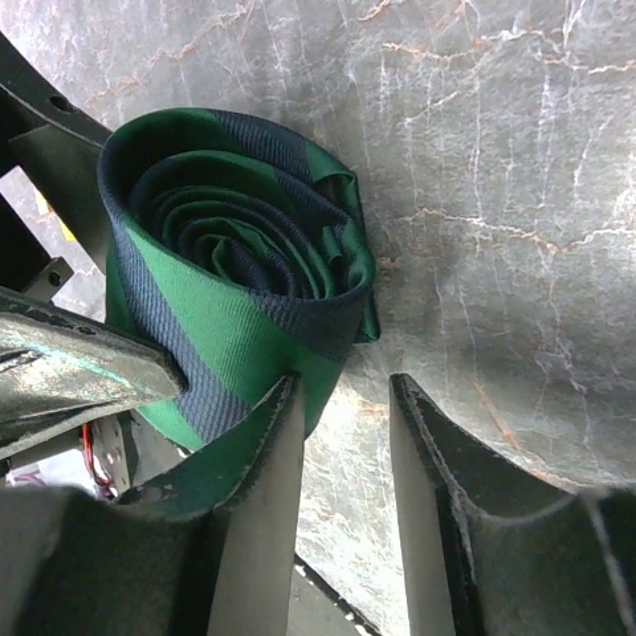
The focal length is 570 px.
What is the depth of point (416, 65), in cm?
13.8
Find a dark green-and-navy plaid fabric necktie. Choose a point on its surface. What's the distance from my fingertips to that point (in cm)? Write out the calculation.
Where the fingertips would meet: pixel (346, 384), depth ~ 15.0 cm
Dark green-and-navy plaid fabric necktie: pixel (274, 265), depth ~ 15.7 cm
Ahead = object depth - fingertip depth = 15.7 - 15.0 = 0.7 cm
Right of the fingertips ~ -2.0 cm
Down from the fingertips ~ -3.2 cm
Distance = sqrt(ahead**2 + right**2 + down**2) = sqrt(0.7**2 + (-2.0)**2 + (-3.2)**2) = 3.8 cm
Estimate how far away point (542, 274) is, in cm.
12.6
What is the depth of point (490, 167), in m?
0.129
